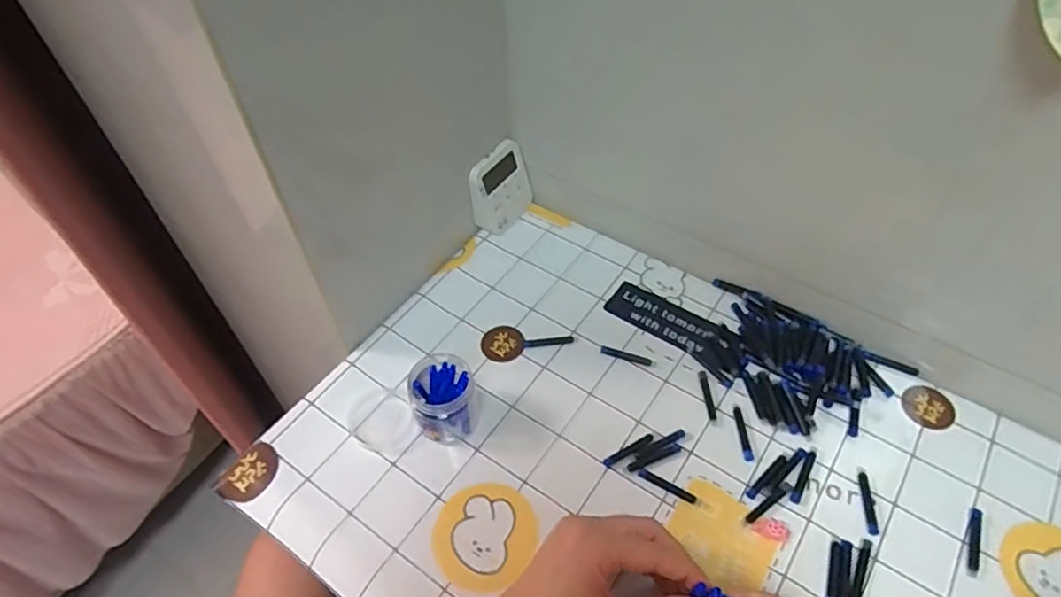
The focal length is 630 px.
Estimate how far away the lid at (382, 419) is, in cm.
53.2
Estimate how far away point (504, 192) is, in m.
0.65
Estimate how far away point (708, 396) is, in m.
0.54
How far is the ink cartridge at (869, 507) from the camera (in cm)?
47.3
